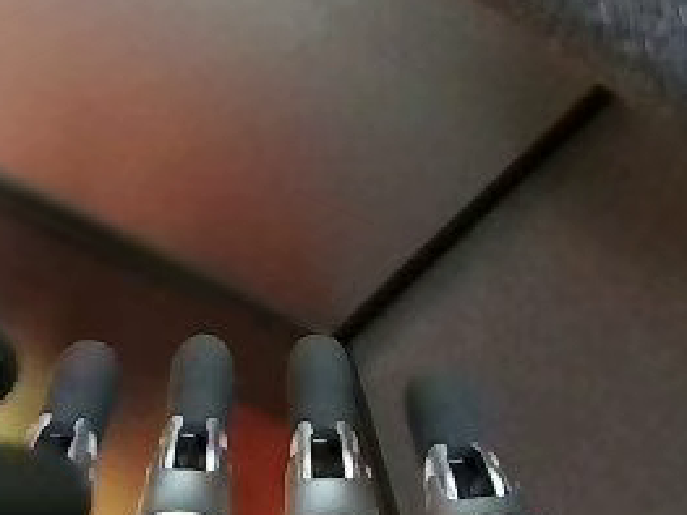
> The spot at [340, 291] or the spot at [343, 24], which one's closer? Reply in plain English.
Measured from the camera, the closer of the spot at [343, 24] and the spot at [340, 291] is the spot at [343, 24].
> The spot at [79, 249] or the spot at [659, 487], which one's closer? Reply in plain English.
Measured from the camera, the closer of the spot at [659, 487] and the spot at [79, 249] is the spot at [659, 487].
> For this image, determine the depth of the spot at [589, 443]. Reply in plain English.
Along the camera's viewing axis, the spot at [589, 443] is 35.8 inches out.
